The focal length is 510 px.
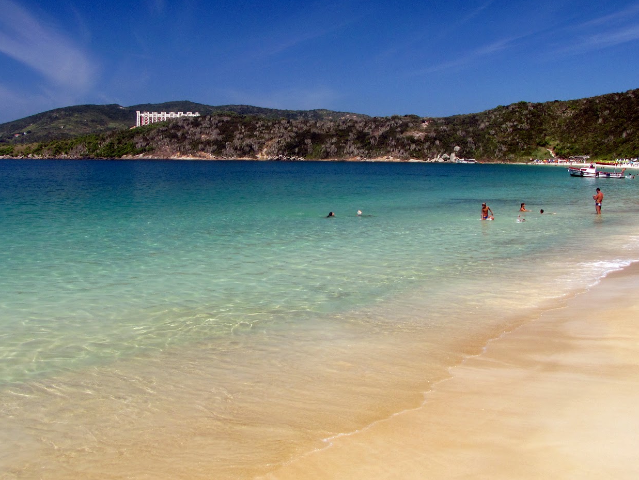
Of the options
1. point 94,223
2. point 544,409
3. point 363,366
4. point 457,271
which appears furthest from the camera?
point 94,223

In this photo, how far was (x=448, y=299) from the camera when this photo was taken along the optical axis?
11.0 meters

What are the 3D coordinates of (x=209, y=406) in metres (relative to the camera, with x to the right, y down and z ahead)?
(-1.27, 1.92, 5.90)

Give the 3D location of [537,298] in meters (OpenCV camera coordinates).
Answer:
(4.65, 1.23, 11.14)

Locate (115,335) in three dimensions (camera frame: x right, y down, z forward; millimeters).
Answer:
(-3492, 1641, 8608)

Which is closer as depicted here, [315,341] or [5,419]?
[5,419]

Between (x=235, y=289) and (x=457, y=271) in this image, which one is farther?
(x=457, y=271)

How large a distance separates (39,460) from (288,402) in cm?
259

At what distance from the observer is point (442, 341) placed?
27.1 feet

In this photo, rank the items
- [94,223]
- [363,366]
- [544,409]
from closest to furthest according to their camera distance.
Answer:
[544,409], [363,366], [94,223]

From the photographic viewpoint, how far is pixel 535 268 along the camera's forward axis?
1458cm

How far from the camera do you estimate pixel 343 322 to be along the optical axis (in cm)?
945

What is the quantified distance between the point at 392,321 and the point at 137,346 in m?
4.46

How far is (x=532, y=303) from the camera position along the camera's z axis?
10.7 m

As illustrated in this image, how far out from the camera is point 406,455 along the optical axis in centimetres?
470

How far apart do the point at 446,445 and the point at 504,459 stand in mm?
516

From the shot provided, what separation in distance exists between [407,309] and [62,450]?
6894mm

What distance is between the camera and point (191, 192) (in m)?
45.7

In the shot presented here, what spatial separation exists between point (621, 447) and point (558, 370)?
2.05 meters

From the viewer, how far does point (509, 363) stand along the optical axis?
23.3 feet

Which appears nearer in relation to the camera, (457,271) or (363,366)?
(363,366)

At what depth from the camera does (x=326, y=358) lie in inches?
296

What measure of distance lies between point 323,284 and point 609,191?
46.8 metres
